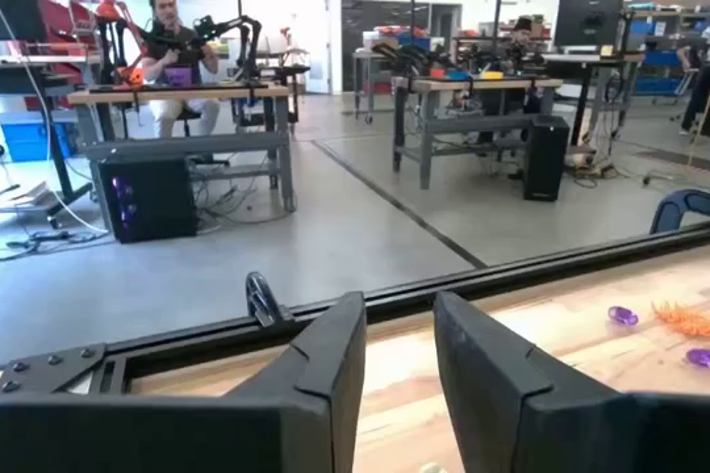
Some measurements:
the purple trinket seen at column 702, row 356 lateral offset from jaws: Right: 25.7 cm
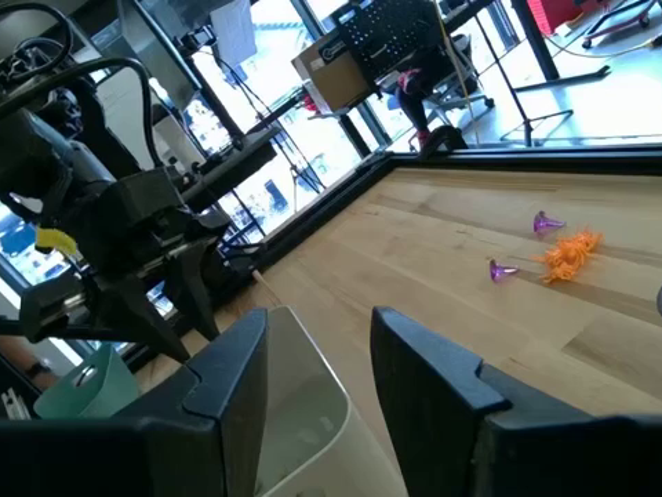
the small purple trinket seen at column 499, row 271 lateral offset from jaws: Right: 17.8 cm
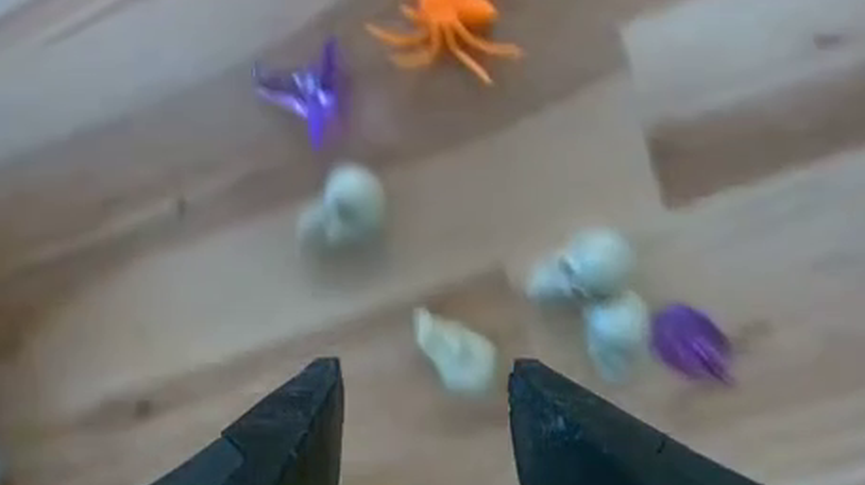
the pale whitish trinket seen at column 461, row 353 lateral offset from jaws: Right: 1.2 cm
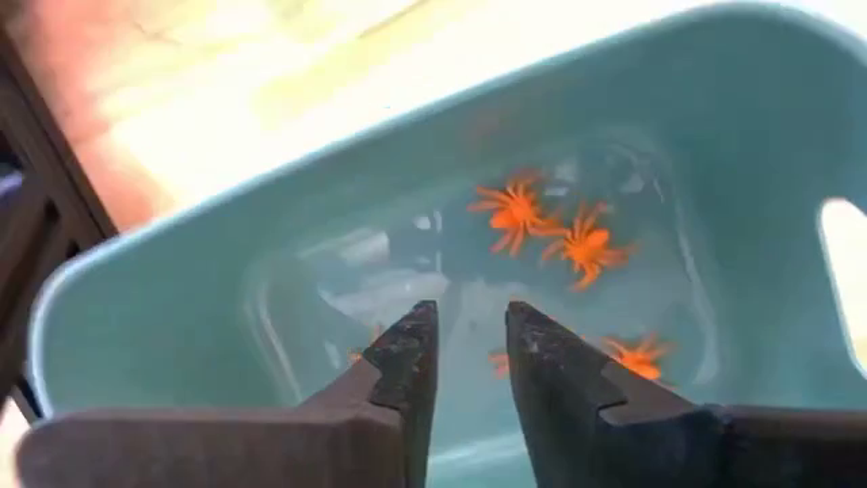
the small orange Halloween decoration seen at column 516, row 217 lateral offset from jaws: Right: 2.0 cm
